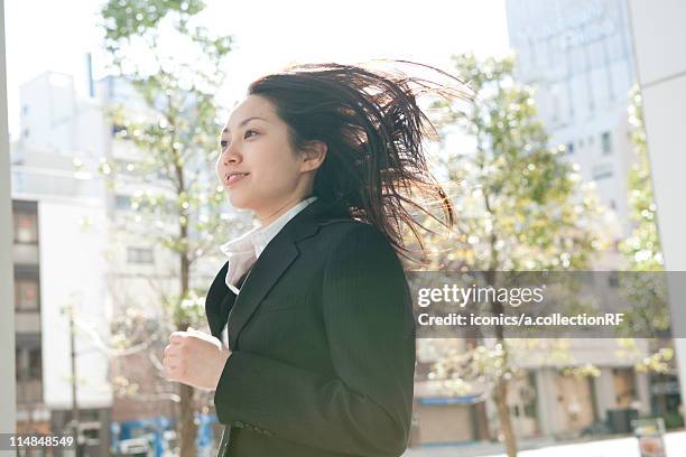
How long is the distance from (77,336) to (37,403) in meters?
0.39

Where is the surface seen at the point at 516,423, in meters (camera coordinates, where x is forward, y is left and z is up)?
(4.70, -0.90, -1.02)

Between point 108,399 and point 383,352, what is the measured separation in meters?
4.43

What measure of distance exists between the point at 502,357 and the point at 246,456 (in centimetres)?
360

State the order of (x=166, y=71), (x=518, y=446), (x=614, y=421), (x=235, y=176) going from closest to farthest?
1. (x=235, y=176)
2. (x=166, y=71)
3. (x=518, y=446)
4. (x=614, y=421)

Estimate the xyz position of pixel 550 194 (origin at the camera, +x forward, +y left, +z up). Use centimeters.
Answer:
(450, -104, 17)

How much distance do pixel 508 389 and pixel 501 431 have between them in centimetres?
21

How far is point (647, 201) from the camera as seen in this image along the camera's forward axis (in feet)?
17.1

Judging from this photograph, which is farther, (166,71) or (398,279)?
(166,71)

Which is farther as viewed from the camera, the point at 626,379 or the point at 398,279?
the point at 626,379

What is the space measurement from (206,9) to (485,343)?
1989 mm

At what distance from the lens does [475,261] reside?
13.7 ft

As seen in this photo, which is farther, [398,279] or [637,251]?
[637,251]

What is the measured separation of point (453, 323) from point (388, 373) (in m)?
3.43

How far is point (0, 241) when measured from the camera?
1.63 metres

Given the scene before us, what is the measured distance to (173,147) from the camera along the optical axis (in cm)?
383

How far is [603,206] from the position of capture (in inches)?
203

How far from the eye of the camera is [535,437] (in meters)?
4.92

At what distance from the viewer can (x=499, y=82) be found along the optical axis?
4395mm

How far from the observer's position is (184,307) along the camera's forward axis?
358cm

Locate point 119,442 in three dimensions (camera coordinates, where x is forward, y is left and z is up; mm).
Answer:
(4902, 1214, -1165)

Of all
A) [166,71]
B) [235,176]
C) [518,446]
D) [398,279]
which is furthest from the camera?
[518,446]

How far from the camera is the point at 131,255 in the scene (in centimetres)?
461
